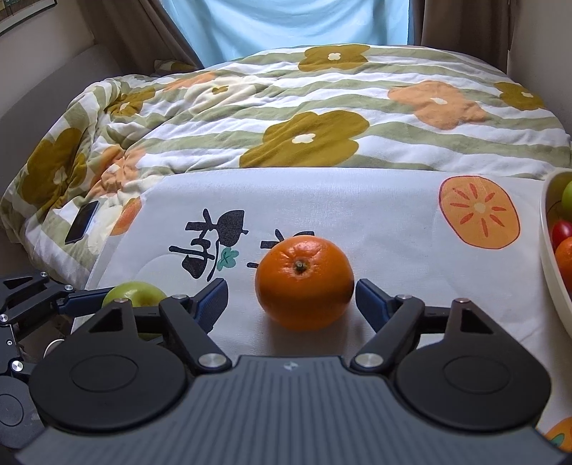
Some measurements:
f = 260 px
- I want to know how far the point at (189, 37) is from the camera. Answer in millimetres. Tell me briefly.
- Estimated at 1188 millimeters.
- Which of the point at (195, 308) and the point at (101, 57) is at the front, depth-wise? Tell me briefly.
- The point at (195, 308) sits closer.
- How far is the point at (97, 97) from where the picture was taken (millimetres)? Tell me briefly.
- About 687 millimeters from the camera.
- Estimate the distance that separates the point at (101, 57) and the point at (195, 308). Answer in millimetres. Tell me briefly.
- roughly 1628 millimeters
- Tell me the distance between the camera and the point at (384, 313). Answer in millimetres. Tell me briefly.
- Around 99 millimeters.
